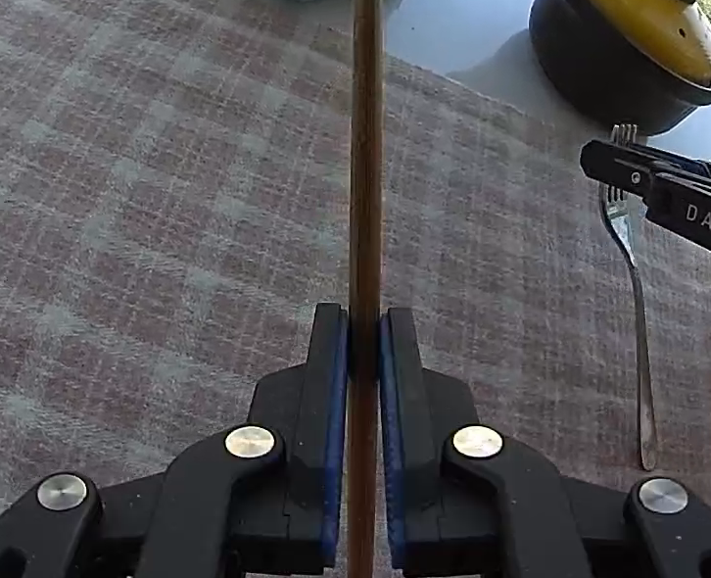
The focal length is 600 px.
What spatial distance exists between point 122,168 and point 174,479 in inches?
8.08

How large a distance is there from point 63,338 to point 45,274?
0.028m

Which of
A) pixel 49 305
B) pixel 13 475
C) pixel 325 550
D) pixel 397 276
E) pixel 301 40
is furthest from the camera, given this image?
pixel 301 40

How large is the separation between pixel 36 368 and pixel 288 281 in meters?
0.111

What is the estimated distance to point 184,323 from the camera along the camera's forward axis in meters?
0.233

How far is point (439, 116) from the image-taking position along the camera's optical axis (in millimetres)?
340

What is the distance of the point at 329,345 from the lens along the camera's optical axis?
4.27 inches

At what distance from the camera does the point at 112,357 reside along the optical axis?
8.49 inches

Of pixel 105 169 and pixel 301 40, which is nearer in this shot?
pixel 105 169

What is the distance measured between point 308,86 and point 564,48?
7.55 inches

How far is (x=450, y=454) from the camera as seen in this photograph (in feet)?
0.270

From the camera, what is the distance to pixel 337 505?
0.081m

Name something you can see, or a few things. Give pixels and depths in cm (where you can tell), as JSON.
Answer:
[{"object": "fork", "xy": [639, 317], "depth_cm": 32.6}, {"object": "long brown wooden chopstick", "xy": [367, 92]}]

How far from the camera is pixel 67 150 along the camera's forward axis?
9.53 inches

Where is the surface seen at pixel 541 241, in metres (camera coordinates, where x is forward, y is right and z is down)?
(0.325, 0.103, -0.024)

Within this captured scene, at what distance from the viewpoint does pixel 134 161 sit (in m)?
0.253

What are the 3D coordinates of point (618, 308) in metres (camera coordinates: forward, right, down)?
(0.325, 0.150, 0.016)

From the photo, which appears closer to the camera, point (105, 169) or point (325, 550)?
point (325, 550)
